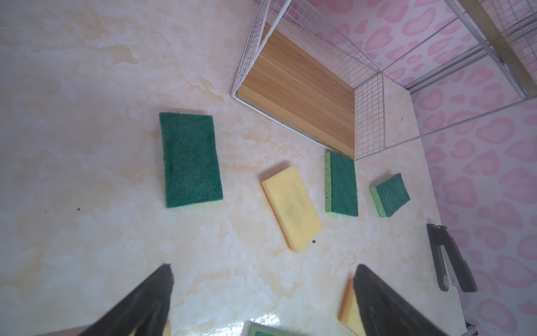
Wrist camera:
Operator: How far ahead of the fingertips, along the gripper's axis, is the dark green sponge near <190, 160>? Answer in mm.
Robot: around 162mm
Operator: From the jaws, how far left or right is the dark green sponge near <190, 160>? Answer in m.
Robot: left by 0.089m
